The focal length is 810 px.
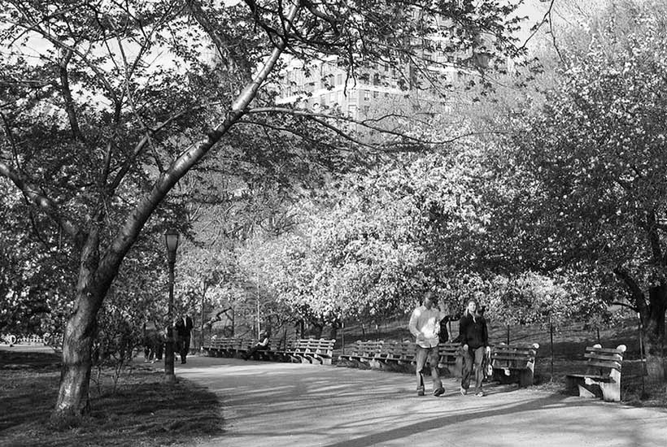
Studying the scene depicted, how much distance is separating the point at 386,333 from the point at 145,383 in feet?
87.0

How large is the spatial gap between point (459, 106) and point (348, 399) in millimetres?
26566

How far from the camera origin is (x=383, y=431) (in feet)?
31.8

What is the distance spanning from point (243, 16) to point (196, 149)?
209 centimetres

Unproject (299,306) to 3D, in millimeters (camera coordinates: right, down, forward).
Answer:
(-1580, 3903, 37781)

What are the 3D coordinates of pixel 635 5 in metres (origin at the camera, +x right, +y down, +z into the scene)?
(11.64, -8.41, 31.08)

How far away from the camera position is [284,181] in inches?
514

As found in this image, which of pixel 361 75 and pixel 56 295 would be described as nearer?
pixel 361 75

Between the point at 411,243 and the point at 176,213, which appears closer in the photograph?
the point at 176,213

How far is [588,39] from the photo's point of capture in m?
31.1

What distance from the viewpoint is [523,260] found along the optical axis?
1678 cm

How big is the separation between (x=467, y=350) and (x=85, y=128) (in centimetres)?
743

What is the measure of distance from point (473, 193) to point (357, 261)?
548cm

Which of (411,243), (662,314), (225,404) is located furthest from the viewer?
(411,243)

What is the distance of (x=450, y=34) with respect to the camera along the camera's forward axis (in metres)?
10.2

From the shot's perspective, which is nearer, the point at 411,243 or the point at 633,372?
the point at 633,372

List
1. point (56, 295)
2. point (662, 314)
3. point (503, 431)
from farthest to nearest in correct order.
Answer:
point (56, 295) > point (662, 314) > point (503, 431)

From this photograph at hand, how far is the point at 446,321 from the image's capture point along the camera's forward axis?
28531mm

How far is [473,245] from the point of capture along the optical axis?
17.1m

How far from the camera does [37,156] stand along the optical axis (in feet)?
45.7

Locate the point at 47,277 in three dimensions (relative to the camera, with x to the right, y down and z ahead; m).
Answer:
(-8.03, 1.52, 22.67)

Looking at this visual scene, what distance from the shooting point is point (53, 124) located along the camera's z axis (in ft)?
44.6

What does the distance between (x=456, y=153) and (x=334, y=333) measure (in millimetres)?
13940
